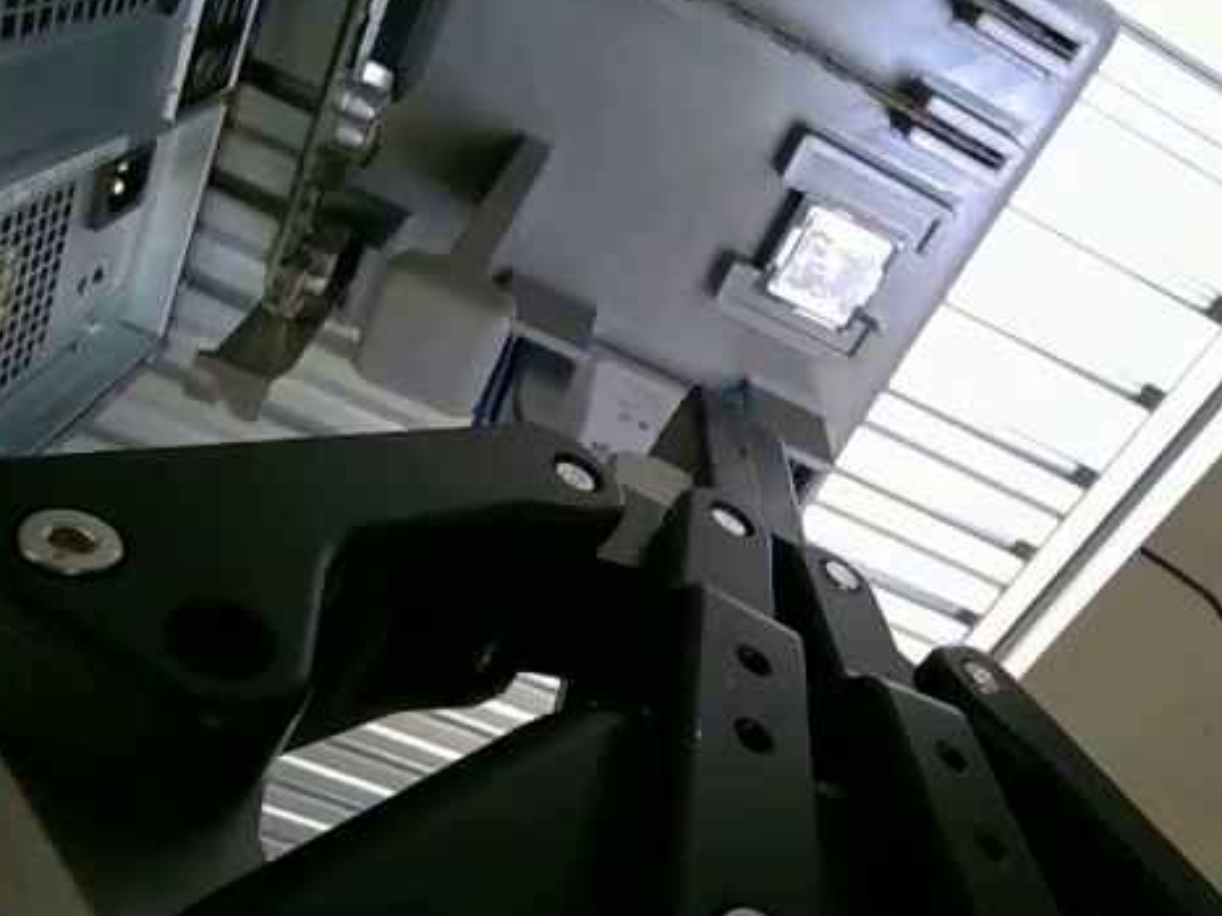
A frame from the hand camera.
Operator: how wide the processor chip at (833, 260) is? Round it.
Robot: 0.03 m
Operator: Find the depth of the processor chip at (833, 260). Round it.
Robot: 0.34 m
